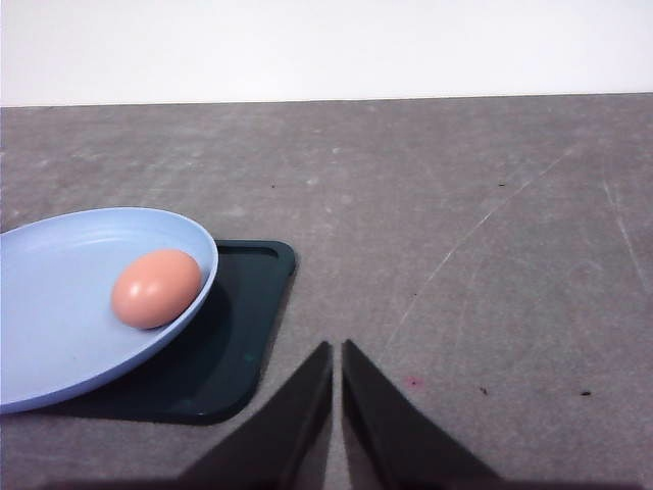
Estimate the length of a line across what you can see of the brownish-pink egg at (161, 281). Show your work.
Real size ≈ 5.4 cm
Edges: (123, 320), (188, 255)
Apparent size = √((188 − 123)² + (320 − 255)²) = 92 px
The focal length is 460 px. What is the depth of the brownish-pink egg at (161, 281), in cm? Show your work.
Distance from the camera = focal length × real size / apparent size = 460 × 5.4 / 92 = 27.0 cm
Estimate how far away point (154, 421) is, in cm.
24.6
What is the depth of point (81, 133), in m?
0.64
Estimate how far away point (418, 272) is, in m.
0.34
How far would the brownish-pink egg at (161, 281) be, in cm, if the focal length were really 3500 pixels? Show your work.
Distance from the camera = focal length × real size / apparent size = 3500 × 5.4 / 92 = 205.4 cm
